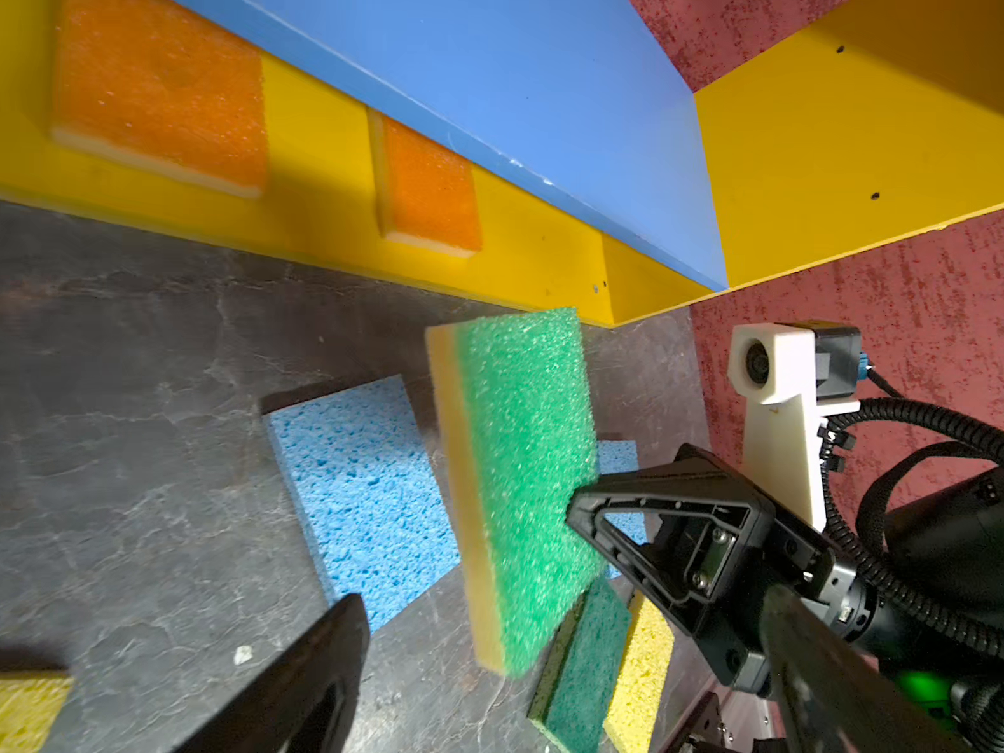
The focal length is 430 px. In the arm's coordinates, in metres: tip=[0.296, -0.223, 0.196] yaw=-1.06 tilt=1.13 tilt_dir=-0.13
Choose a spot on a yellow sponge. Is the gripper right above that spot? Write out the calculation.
Yellow sponge: at (648, 648)
Spot straight below the gripper: (247, 576)
Error right in the picture ≈ 0.354 m
Error up in the picture ≈ -0.083 m
Picture right, in the arm's axes = (cos(yaw), sin(yaw)) = (cos(-1.06), sin(-1.06)) = (0.489, -0.872)
Picture up, in the arm's axes = (-sin(yaw), cos(yaw)) = (0.872, 0.489)
Move = error right × picture right + error up × picture up = 0.354 × (0.489, -0.872) + (-0.083) × (0.872, 0.489) = (0.101, -0.349) m
Goal = tip + move = (0.296, -0.223) + (0.101, -0.349) = (0.397, -0.572) m
Distance to move = √(0.101² + (-0.349)²) = 0.363 m
Lined up (within 0.02 m)? 0.363 ≥ 0.02, so no
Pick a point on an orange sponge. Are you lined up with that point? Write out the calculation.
Orange sponge: at (423, 176)
Spot straight below the gripper: (247, 576)
Error right in the picture ≈ 0.041 m
Error up in the picture ≈ 0.228 m
Picture right, in the arm's axes = (cos(yaw), sin(yaw)) = (cos(-1.06), sin(-1.06)) = (0.489, -0.872)
Picture up, in the arm's axes = (-sin(yaw), cos(yaw)) = (0.872, 0.489)
Move = error right × picture right + error up × picture up = 0.041 × (0.489, -0.872) + 0.228 × (0.872, 0.489) = (0.219, 0.076) m
Goal = tip + move = (0.296, -0.223) + (0.219, 0.076) = (0.515, -0.147) m
Distance to move = √(0.219² + 0.076²) = 0.232 m
Lined up (within 0.02 m)? 0.232 ≥ 0.02, so no
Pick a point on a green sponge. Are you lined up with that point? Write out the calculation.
Green sponge: at (508, 369)
Spot straight below the gripper: (247, 576)
Error right in the picture ≈ 0.030 m
Error up in the picture ≈ 0.074 m
Picture right, in the arm's axes = (cos(yaw), sin(yaw)) = (cos(-1.06), sin(-1.06)) = (0.489, -0.872)
Picture up, in the arm's axes = (-sin(yaw), cos(yaw)) = (0.872, 0.489)
Move = error right × picture right + error up × picture up = 0.030 × (0.489, -0.872) + 0.074 × (0.872, 0.489) = (0.079, 0.010) m
Goal = tip + move = (0.296, -0.223) + (0.079, 0.010) = (0.375, -0.213) m
Distance to move = √(0.079² + 0.010²) = 0.080 m
Lined up (within 0.02 m)? 0.080 ≥ 0.02, so no
